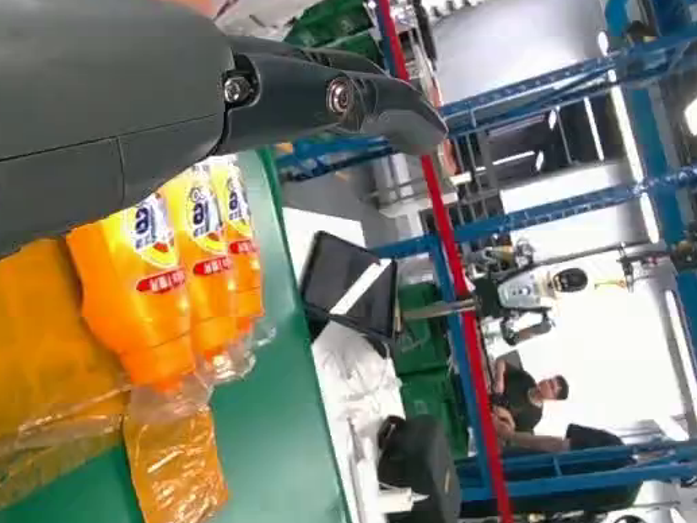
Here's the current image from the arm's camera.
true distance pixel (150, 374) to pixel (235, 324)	111mm
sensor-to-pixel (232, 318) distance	499mm
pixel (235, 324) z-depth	505mm
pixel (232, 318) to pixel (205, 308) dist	42mm
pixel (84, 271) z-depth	381mm
